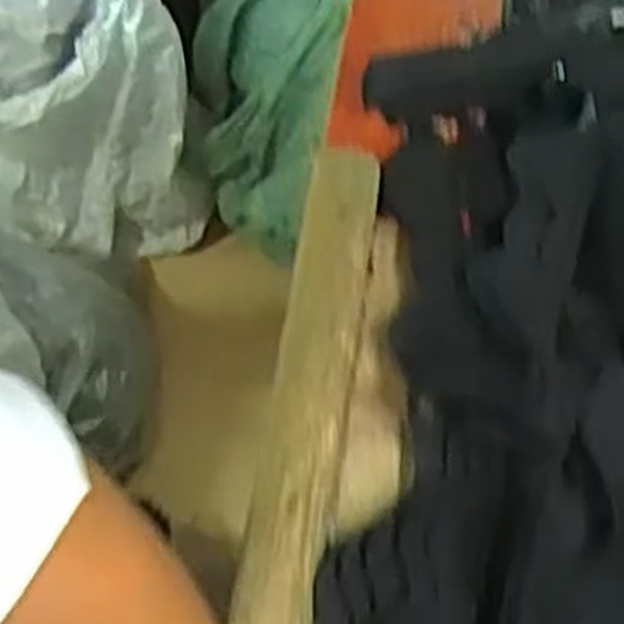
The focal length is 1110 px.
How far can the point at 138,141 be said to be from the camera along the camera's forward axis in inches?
64.99

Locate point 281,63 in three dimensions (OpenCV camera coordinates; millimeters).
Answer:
(-44, -351, 1597)

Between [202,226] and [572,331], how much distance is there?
4.147 feet

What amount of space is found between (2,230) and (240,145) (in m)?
0.402

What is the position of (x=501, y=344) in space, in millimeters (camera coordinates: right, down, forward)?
(104, 18, 617)

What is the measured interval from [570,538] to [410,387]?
0.116 meters

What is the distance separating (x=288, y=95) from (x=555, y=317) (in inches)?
41.42

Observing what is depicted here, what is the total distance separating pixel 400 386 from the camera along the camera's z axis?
0.620 metres

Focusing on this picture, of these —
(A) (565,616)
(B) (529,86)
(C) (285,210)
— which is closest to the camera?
(A) (565,616)

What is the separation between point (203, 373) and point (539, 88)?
1090 mm

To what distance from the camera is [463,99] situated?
0.757 metres

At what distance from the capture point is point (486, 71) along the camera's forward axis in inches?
29.43

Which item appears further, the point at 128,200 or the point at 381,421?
the point at 128,200

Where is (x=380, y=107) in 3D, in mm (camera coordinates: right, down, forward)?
(45, -136, 751)

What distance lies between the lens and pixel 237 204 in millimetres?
1763

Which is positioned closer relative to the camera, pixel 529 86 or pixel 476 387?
pixel 476 387

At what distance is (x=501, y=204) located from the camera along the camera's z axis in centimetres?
71.3

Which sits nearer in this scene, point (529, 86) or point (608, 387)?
point (608, 387)

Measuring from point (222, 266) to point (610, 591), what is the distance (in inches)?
51.23

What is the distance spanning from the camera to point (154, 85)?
154.4cm

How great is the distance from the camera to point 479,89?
29.71 inches

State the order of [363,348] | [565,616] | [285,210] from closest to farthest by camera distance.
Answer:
[565,616], [363,348], [285,210]

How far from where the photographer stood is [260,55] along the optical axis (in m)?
1.597
